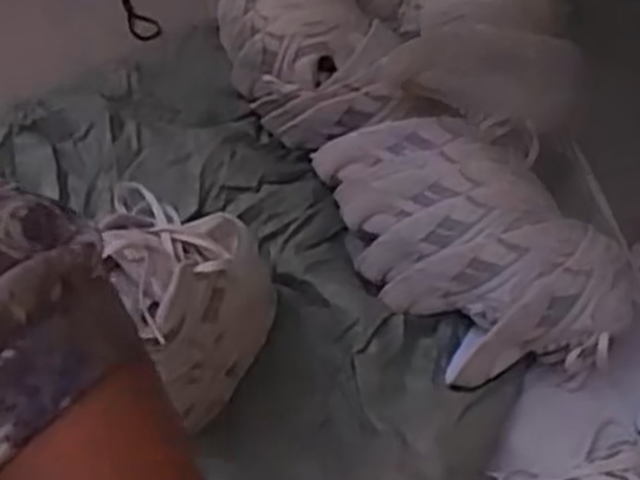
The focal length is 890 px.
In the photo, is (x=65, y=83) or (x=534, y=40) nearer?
(x=534, y=40)

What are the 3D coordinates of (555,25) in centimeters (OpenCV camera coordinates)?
(26.6, -24.3, 102.1)

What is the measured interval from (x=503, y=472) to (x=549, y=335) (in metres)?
0.14

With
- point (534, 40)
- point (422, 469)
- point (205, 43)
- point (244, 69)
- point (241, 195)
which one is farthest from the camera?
point (205, 43)

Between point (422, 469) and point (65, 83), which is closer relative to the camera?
point (422, 469)

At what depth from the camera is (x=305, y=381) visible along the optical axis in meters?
0.92

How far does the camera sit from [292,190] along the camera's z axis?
103.3 centimetres

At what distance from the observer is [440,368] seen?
92.6cm

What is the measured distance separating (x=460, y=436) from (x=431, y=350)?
0.367 ft

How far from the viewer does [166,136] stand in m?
1.08

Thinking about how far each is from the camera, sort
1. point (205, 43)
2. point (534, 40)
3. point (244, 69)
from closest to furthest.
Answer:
point (534, 40), point (244, 69), point (205, 43)

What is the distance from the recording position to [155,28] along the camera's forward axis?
1.31 m

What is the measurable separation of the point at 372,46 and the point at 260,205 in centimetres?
22.7

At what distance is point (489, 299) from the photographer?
0.89m

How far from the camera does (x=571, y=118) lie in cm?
92.3

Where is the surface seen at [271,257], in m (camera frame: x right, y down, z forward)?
(-0.055, 0.019, 1.008)

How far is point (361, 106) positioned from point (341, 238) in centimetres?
15.1

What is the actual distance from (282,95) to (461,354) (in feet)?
1.27

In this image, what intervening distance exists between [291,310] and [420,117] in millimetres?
251

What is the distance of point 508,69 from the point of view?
928 mm

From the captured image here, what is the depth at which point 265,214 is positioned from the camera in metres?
1.01

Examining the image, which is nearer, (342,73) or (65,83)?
(342,73)

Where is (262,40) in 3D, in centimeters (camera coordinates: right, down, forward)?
(-7.1, -24.3, 108.4)
